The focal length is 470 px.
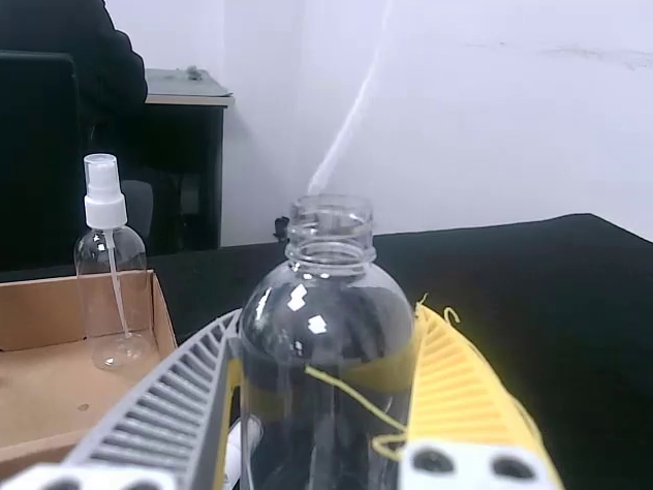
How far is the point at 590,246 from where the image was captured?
63.2cm

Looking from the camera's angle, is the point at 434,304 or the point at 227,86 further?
the point at 227,86

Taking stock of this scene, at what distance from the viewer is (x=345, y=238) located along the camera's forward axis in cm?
11.2

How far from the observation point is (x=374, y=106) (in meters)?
1.226

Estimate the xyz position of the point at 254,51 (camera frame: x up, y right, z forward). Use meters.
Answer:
(0.675, -0.250, 1.627)

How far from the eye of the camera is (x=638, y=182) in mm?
693

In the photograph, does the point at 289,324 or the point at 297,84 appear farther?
the point at 297,84

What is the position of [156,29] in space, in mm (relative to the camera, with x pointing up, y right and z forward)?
(731, -577, 1578)

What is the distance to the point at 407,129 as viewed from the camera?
3.648 feet

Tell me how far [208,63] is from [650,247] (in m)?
1.461

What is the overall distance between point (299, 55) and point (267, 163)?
40.3 centimetres

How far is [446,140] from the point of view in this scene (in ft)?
3.274

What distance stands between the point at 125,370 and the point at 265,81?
1.502m

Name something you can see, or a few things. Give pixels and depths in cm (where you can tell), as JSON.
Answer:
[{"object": "open bottle", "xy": [327, 340], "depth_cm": 10.2}, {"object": "dip tube", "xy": [347, 124]}]

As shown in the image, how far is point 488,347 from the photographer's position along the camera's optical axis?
396 millimetres

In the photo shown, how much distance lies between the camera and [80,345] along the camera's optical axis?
1.119 feet

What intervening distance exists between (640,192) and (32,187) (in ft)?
2.701
